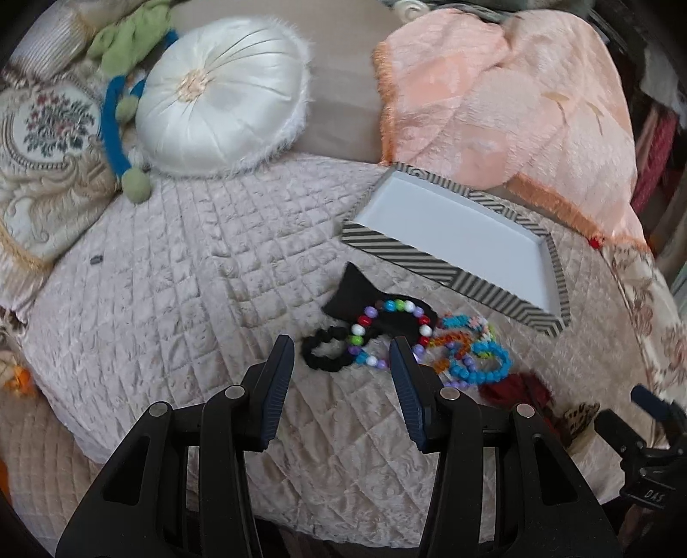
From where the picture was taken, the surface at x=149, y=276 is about 11 inches away.
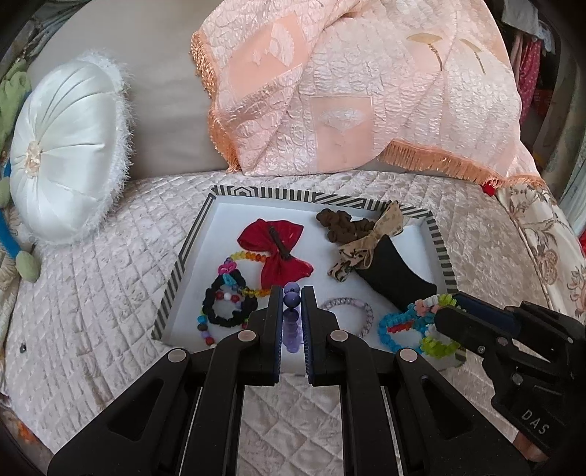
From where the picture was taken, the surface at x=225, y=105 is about 11 inches away.
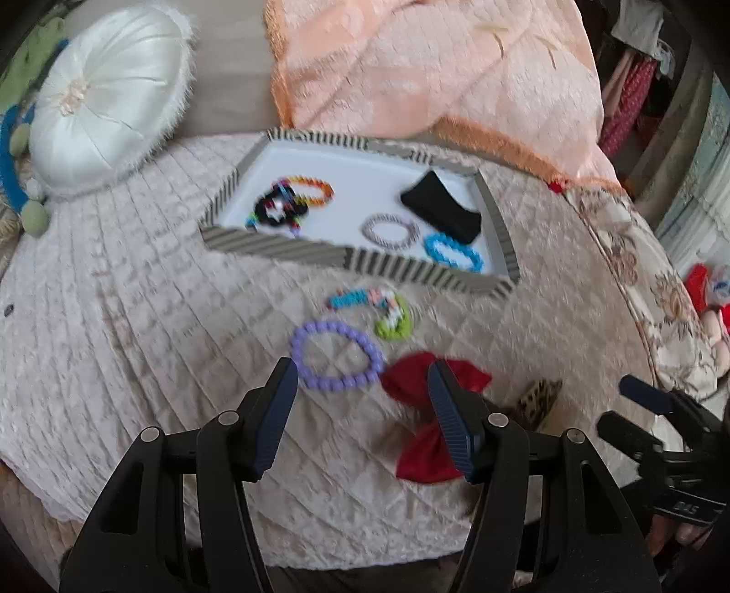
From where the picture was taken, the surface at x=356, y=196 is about 13 inches away.
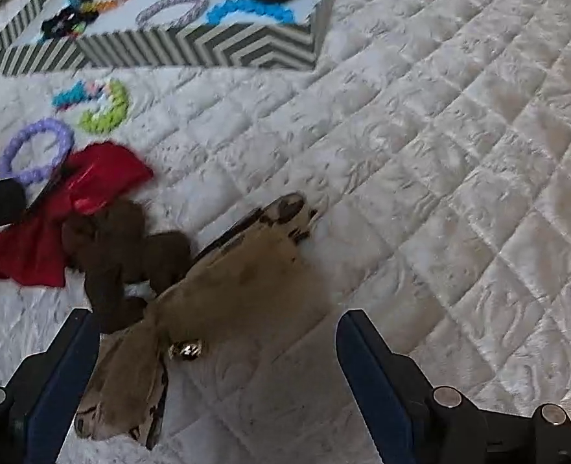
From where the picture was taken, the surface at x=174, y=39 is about 9 inches away.
